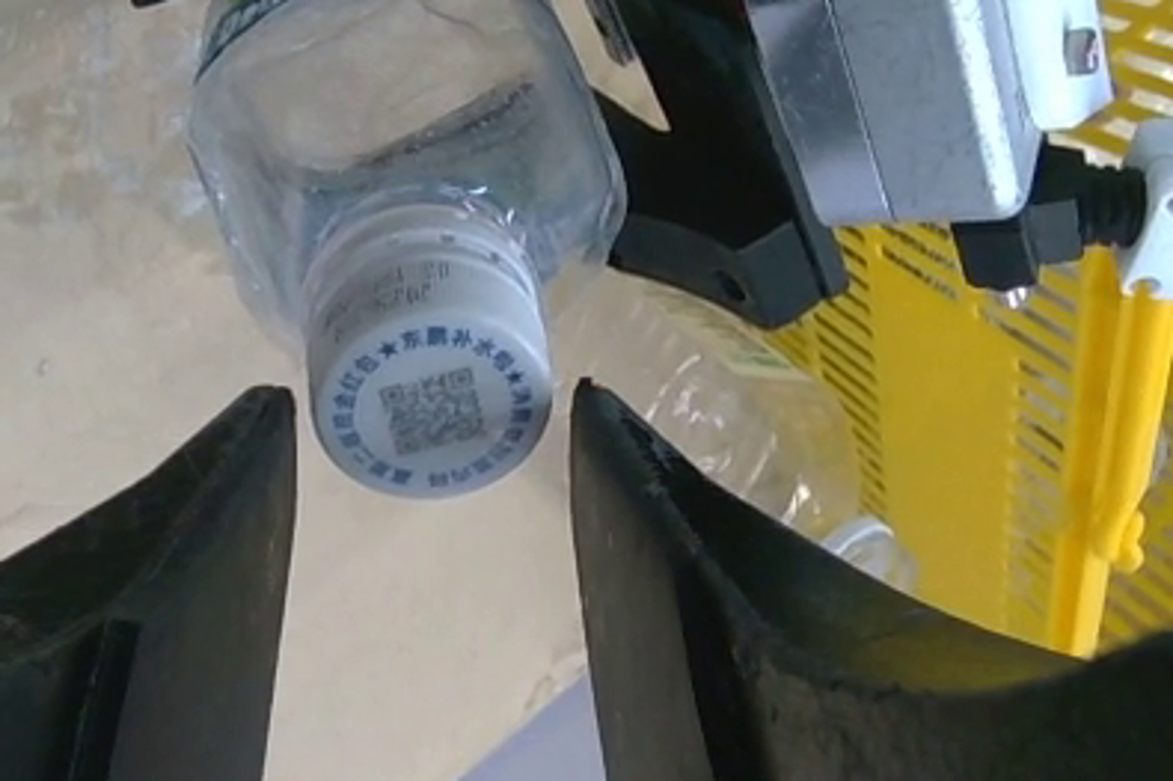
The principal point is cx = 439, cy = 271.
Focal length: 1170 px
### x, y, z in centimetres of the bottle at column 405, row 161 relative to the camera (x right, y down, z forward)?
[-0.5, -1.6, 17.3]

